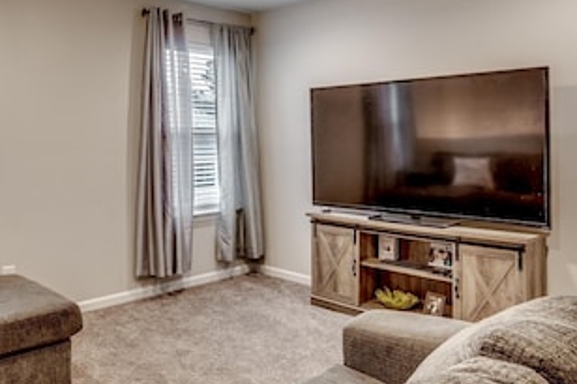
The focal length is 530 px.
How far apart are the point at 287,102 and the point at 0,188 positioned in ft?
8.79

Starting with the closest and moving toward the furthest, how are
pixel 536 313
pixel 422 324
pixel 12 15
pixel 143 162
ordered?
pixel 536 313, pixel 422 324, pixel 12 15, pixel 143 162

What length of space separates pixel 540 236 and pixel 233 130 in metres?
2.51

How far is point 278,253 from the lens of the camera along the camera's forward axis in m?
5.19

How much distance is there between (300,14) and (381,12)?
80 cm

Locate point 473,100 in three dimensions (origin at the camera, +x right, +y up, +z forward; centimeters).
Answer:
(115, 62, 372)

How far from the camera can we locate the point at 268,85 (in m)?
5.10

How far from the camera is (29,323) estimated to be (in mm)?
2399

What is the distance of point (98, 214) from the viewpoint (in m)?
3.99

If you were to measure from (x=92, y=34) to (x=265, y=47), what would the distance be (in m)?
1.81

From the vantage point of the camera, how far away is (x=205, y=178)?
4841mm

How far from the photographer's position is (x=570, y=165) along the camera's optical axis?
3662mm

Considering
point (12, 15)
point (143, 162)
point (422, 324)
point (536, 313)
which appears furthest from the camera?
point (143, 162)

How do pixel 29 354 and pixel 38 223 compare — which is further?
pixel 38 223

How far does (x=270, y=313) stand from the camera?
4.12 metres

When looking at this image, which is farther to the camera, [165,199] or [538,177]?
[165,199]

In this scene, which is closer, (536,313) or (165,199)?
(536,313)

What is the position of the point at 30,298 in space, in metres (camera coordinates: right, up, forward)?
(-1.33, -0.56, 2.58)

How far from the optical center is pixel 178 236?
444cm

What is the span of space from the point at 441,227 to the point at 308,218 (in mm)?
1134

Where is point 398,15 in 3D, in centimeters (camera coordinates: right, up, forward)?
(81, 138, 423)

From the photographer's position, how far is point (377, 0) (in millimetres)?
4325

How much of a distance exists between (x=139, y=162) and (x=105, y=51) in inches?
37.2
